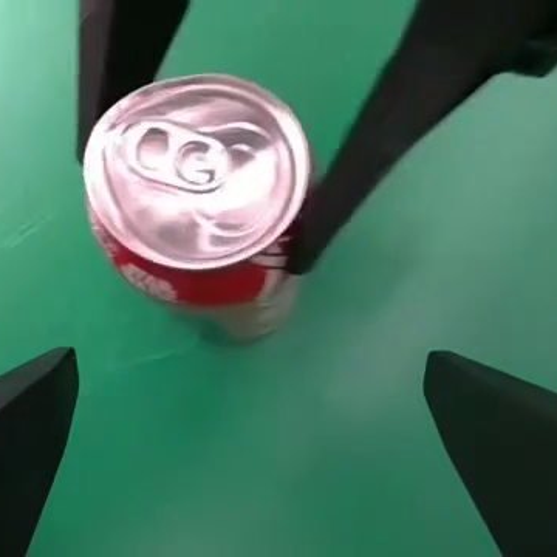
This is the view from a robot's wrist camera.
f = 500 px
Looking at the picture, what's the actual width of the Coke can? 51 mm or so.
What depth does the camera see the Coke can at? It's 123 mm away.
